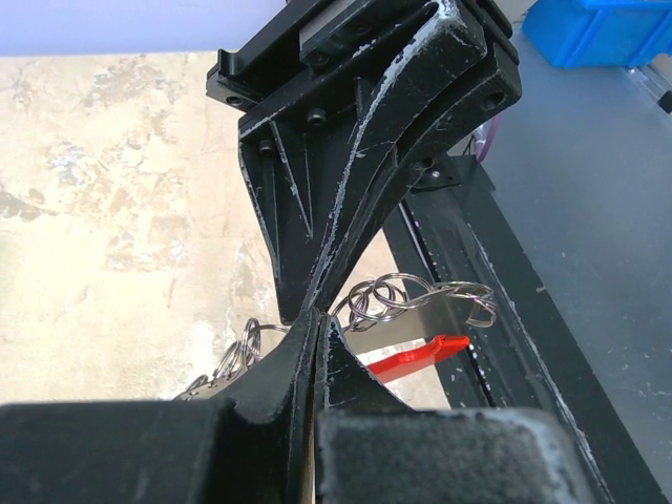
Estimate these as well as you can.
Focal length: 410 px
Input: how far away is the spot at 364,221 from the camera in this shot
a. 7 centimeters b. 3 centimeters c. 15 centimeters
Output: c
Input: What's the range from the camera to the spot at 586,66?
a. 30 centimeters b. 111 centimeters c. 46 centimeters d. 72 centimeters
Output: d
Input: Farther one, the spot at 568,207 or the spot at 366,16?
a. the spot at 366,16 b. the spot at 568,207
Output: b
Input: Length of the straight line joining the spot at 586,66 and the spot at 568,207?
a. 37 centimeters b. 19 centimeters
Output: a
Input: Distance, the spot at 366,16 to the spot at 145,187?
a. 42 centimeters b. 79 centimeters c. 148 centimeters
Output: a
